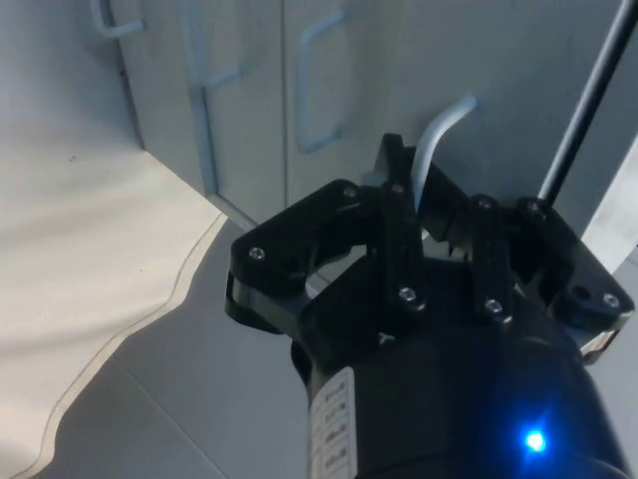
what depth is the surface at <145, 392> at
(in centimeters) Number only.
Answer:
131.3
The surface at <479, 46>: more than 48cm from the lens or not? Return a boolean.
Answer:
false
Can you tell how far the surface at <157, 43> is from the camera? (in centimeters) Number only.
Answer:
38.3
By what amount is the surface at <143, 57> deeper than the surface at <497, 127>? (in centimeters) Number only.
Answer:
18.2
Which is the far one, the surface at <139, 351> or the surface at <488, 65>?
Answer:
surface at <139, 351>
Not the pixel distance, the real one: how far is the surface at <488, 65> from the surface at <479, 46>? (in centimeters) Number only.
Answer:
0.7
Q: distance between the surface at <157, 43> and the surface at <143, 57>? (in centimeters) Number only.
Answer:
2.8
